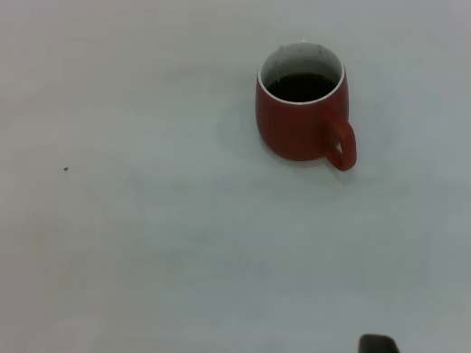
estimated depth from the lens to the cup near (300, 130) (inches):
20.2
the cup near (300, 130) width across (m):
0.091
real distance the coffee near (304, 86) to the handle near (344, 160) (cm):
9.1
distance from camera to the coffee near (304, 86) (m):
0.551
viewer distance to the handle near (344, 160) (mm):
520
